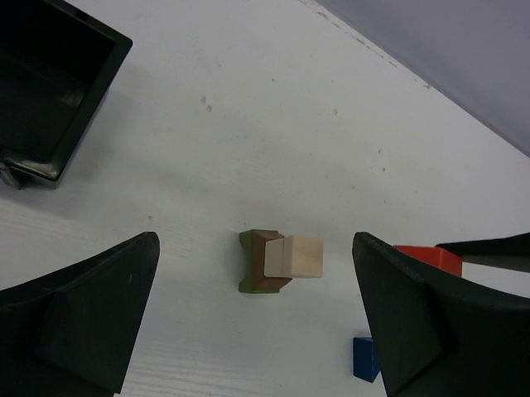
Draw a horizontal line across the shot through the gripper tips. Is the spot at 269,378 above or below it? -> Below.
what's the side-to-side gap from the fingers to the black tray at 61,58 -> Left by 16.0 cm.
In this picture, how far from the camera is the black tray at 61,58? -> 25.9 cm.
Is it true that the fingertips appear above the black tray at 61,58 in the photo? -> No.
